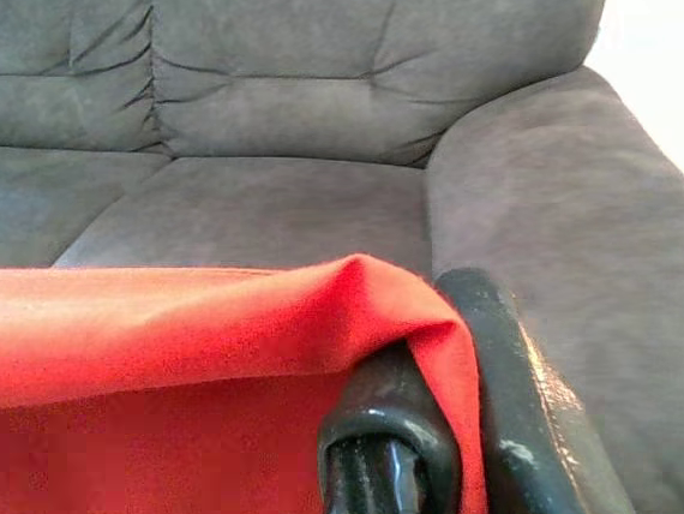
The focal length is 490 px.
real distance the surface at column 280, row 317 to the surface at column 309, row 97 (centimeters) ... 73.7
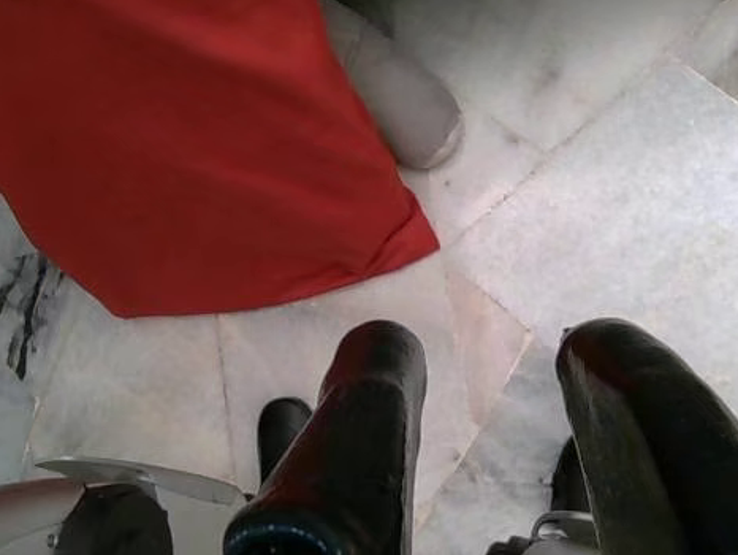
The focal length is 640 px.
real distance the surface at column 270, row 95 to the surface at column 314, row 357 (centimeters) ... 33.4
